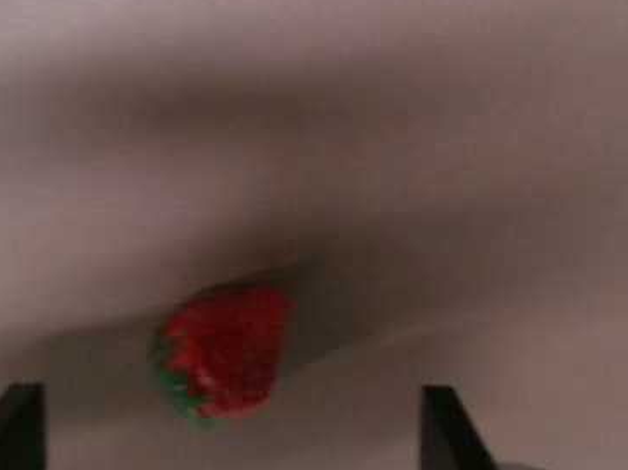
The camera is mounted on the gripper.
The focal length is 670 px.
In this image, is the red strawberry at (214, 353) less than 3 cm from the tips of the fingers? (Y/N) Y
